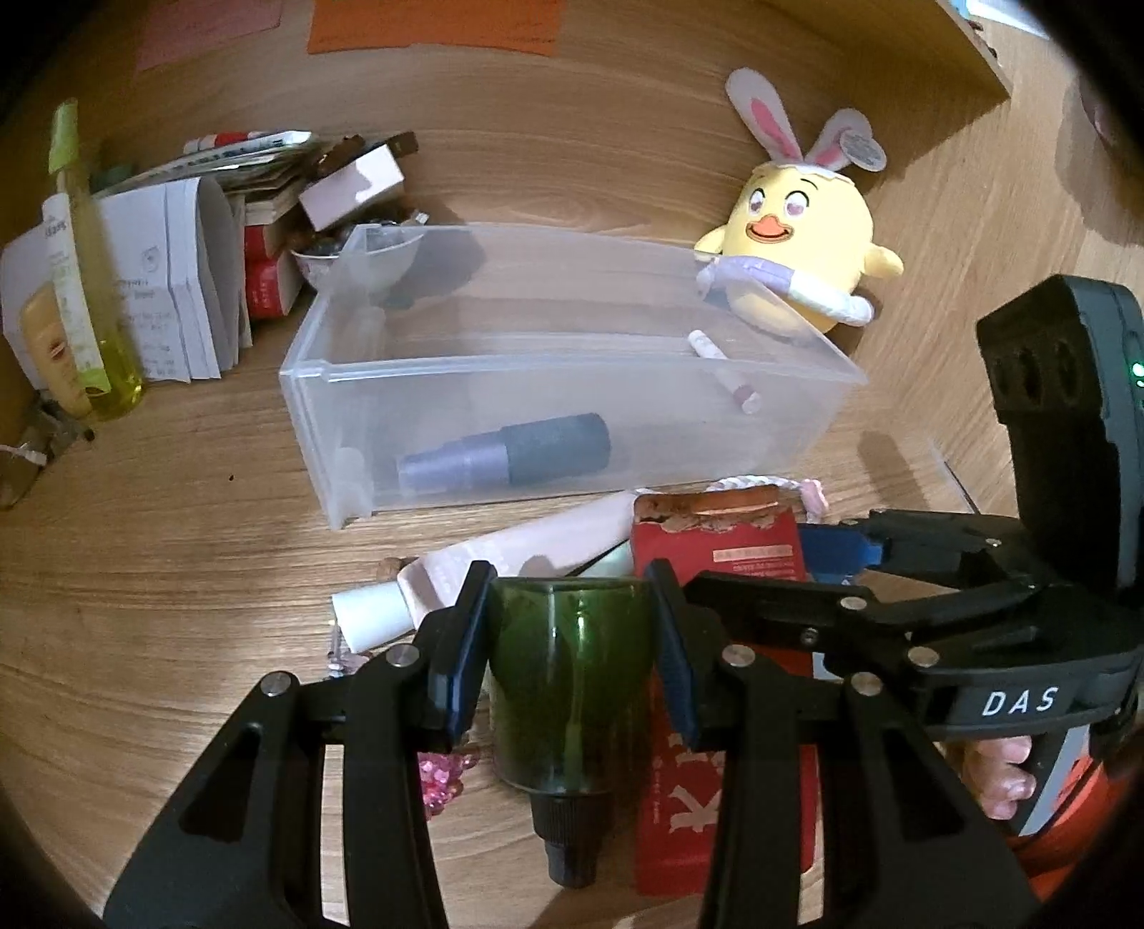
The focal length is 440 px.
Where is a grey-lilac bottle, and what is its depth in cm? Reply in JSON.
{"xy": [508, 454], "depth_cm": 16.6}
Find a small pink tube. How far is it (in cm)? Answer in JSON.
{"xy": [719, 365], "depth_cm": 15.8}
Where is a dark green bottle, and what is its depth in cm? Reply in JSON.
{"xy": [565, 687], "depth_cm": 8.4}
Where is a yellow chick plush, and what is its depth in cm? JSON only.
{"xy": [794, 244], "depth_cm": 30.1}
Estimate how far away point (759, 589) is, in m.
0.103
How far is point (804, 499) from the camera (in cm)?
21.5
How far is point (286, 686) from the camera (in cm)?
6.2
